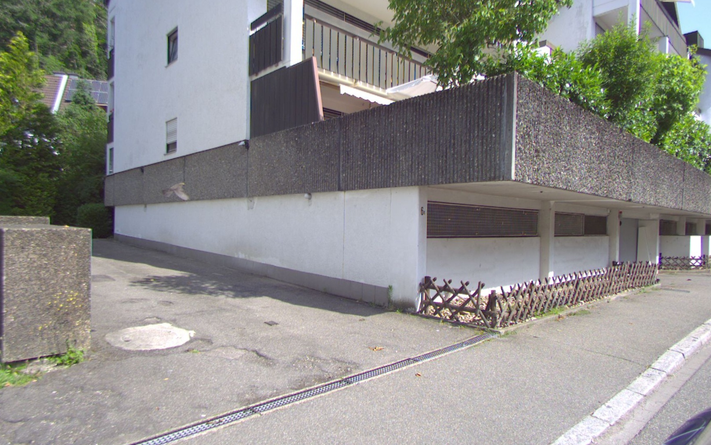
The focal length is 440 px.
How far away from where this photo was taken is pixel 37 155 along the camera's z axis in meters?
19.7

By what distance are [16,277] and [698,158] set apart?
18.5 m

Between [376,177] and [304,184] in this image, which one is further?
[304,184]

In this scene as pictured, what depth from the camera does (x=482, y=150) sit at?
595 cm

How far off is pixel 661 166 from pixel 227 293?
10.3 metres

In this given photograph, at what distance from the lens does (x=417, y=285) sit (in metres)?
6.86

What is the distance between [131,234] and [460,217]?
1375 cm

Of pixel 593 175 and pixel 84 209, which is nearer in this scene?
pixel 593 175

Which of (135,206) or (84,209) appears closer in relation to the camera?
(135,206)

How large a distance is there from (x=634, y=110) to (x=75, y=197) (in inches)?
954

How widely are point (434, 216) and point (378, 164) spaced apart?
1298mm

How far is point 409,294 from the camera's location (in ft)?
22.8

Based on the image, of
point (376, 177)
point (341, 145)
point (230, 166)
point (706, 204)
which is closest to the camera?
point (376, 177)

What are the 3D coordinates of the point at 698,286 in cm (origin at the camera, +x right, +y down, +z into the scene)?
(938, 168, 1266)

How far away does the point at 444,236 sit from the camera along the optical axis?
7641 millimetres

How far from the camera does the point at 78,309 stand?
5.87m

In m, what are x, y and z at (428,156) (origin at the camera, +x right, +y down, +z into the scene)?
(1.08, -0.93, 6.55)

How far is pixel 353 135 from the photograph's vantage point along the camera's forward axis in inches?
303

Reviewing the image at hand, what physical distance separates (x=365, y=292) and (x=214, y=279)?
3510mm

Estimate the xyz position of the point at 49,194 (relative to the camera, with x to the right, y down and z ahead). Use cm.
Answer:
(-1458, -128, 1980)

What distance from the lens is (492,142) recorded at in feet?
19.2

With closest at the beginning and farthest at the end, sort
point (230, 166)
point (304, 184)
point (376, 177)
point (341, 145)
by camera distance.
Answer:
point (376, 177) < point (341, 145) < point (304, 184) < point (230, 166)

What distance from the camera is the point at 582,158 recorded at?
7.31 m
